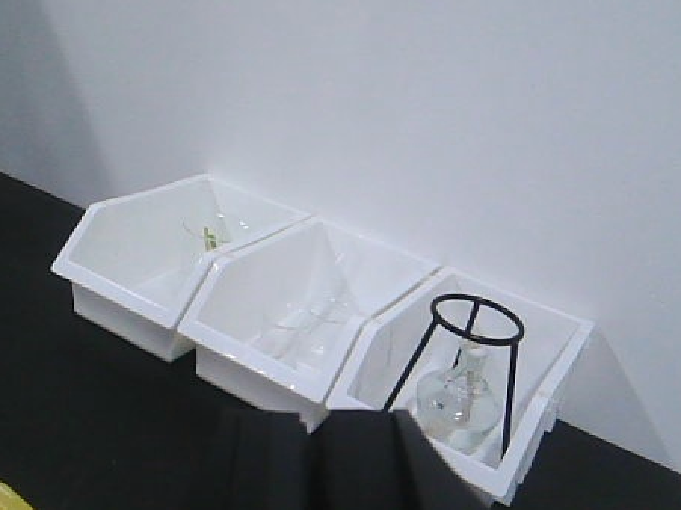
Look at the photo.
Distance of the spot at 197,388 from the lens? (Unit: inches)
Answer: 27.3 inches
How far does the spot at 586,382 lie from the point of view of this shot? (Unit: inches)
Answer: 29.7 inches
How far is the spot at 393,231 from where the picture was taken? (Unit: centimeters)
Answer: 81.1 centimeters
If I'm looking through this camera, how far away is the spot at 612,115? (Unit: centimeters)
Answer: 67.5 centimeters
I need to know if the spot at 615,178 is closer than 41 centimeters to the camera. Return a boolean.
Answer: false
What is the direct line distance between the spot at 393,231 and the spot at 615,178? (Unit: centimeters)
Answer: 23.1 centimeters
